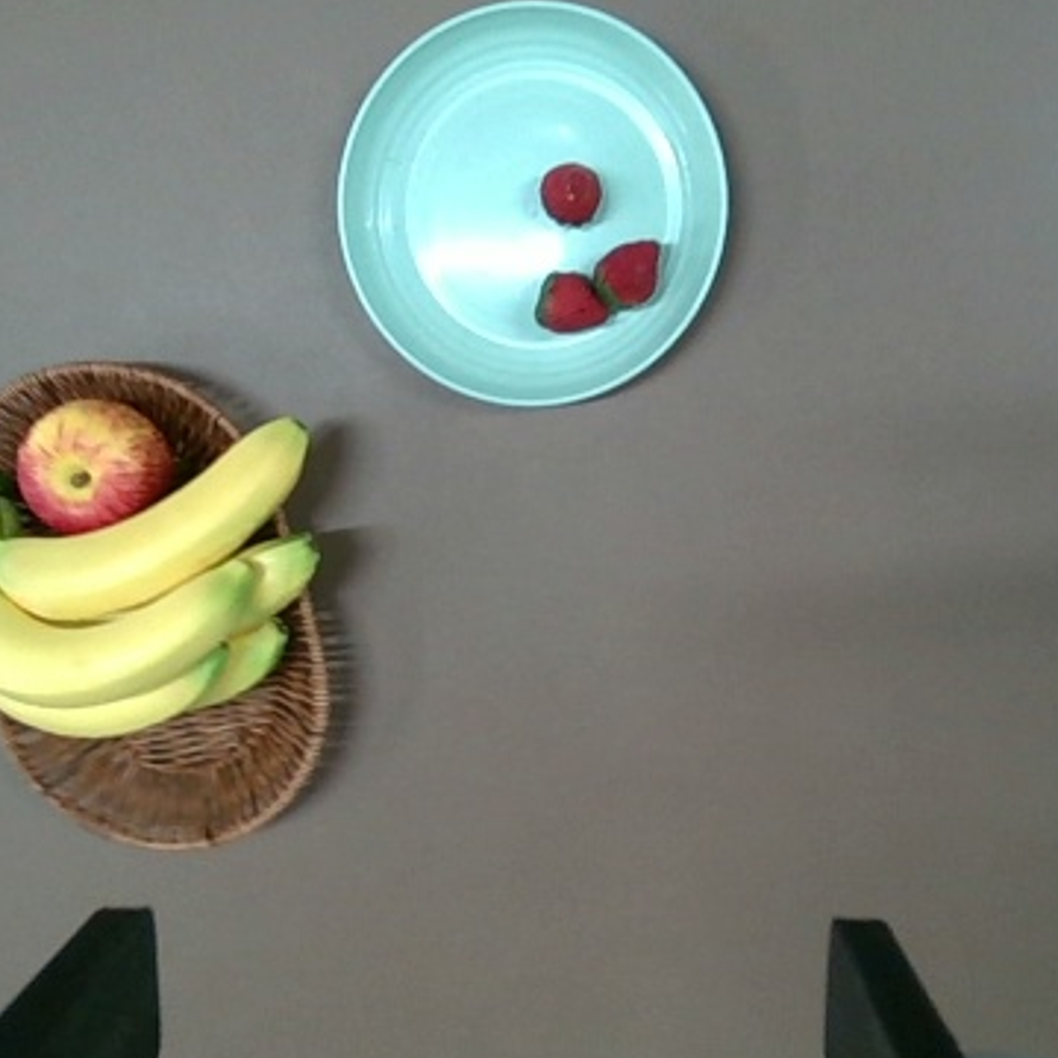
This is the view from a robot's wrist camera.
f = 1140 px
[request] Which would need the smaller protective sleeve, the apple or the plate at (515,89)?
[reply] the apple
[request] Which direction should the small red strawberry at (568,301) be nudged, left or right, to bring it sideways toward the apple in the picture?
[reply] left
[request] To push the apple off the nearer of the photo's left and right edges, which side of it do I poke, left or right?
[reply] right
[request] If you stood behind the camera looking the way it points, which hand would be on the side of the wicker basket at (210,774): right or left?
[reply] left
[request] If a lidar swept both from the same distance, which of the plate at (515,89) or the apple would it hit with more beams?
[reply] the plate
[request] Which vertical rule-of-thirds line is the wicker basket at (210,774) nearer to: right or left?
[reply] left
